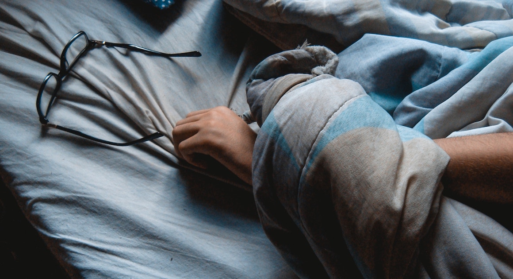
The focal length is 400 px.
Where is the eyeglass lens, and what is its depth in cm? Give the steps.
Location: (49, 92)
Edge pixels: (44, 116), (54, 74)
Size in the image = sqrt((54 - 44)^2 + (116 - 74)^2) = 43 px
True size: about 4.5 cm
Depth = focal length * true size / size in the image = 400 * 4.5 / 43 = 41.9 cm
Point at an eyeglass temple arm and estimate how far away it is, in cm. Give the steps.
Location: (106, 141)
Edge pixels: (45, 125), (161, 136)
Size in the image = sqrt((161 - 45)^2 + (136 - 125)^2) = 117 px
True size: about 11.8 cm
Depth = focal length * true size / size in the image = 400 * 11.8 / 117 = 40.3 cm
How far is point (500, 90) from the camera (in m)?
0.33
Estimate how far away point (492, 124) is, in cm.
32.7
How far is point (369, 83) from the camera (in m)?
0.39
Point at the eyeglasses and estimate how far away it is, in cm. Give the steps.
Location: (66, 66)
Edge pixels: (37, 97), (199, 52)
Size in the image = sqrt((199 - 37)^2 + (97 - 52)^2) = 168 px
True size: about 18.2 cm
Depth = focal length * true size / size in the image = 400 * 18.2 / 168 = 43.3 cm
